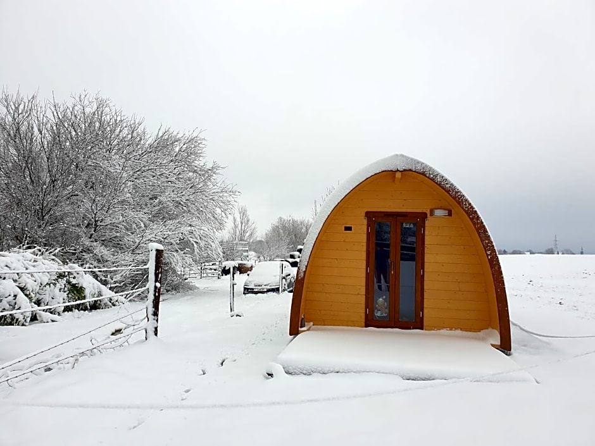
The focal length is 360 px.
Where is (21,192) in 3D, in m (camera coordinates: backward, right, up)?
(-12.09, -9.38, 1.03)

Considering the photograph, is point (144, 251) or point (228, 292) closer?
point (144, 251)

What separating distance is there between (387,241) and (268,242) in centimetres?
4469

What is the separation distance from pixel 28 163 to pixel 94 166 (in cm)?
200

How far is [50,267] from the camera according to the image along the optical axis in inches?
348

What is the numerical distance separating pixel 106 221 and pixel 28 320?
6.31m

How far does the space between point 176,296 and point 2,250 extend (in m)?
5.99

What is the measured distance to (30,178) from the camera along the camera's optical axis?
1230 centimetres

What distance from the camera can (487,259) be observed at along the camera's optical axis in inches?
210

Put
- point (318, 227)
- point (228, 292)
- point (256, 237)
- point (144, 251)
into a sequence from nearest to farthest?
point (318, 227) < point (144, 251) < point (228, 292) < point (256, 237)

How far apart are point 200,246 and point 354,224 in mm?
10391

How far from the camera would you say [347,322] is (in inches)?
250

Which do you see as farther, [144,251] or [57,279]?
[144,251]

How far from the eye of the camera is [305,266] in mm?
5633

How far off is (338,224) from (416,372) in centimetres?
293

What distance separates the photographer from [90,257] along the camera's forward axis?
1277 cm

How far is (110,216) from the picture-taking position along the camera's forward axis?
13.2m

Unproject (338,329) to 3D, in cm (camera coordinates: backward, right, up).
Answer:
(-619, 72, -185)

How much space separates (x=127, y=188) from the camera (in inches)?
539

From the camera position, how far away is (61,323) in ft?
25.4

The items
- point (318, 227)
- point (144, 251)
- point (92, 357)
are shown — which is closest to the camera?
point (92, 357)

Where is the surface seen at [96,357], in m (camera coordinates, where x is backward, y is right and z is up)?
(-4.54, -2.56, -1.71)
